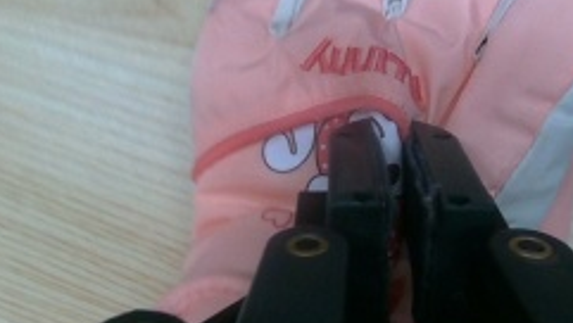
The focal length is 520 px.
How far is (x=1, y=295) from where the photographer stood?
13.0cm

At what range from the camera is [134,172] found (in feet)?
0.464

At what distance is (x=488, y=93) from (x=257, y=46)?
53mm

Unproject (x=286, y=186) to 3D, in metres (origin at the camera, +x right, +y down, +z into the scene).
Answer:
(0.000, 0.005, 0.103)

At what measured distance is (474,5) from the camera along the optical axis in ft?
0.386

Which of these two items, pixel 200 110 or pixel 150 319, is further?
pixel 200 110

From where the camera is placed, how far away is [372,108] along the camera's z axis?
105 millimetres

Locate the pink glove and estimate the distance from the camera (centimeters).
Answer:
[357, 10], 12.1 centimeters

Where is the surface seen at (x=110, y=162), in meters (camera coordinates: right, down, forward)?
(-0.046, 0.000, 0.142)

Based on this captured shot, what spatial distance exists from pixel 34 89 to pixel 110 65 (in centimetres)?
2.1

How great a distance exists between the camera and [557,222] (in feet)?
0.394

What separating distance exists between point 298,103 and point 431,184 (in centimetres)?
3.9

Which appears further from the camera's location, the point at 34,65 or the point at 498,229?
the point at 34,65

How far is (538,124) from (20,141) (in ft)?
0.425

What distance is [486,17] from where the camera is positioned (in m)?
0.117

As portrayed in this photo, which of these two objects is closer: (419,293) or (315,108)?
(419,293)

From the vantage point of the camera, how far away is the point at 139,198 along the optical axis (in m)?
0.139

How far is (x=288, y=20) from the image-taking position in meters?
0.125
